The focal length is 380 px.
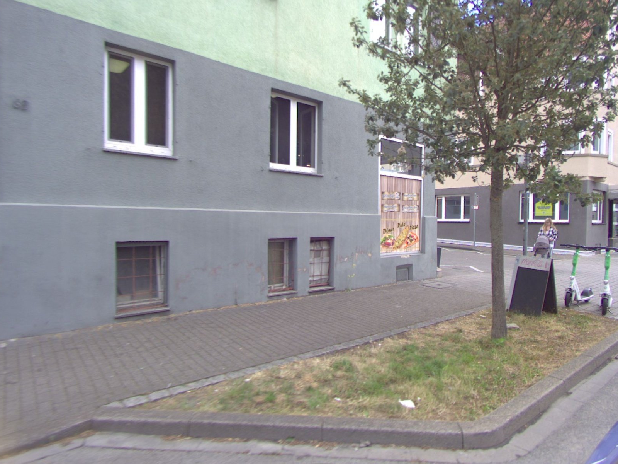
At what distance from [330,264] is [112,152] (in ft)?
14.6

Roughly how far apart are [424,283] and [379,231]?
1.76m

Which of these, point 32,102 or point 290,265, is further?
point 290,265

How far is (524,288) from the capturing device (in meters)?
6.51

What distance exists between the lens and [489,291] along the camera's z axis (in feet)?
26.4

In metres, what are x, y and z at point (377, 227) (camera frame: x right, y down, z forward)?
(1.57, -0.10, 8.68)

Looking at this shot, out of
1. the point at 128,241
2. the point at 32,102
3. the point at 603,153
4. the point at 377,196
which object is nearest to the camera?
the point at 32,102

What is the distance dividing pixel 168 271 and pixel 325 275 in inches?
127

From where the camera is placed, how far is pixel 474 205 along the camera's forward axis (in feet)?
69.2

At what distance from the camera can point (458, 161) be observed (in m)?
4.93

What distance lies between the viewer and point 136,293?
592 centimetres

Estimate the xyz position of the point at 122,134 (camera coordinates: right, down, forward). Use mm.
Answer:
(-2696, -1356, 5668)

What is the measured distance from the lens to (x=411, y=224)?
31.8 feet

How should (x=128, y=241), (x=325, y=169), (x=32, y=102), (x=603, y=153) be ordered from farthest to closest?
(x=603, y=153) → (x=325, y=169) → (x=128, y=241) → (x=32, y=102)

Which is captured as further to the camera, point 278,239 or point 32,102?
point 278,239

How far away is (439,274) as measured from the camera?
1032cm

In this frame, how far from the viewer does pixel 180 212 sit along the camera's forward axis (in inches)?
235

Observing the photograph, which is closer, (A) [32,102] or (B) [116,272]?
(A) [32,102]

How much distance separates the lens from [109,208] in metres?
5.39

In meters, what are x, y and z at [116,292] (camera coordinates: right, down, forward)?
(-2.83, 0.86, 5.77)

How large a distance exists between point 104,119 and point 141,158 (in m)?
0.69

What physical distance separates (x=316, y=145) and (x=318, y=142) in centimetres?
8

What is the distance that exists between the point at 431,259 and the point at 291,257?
4381 mm
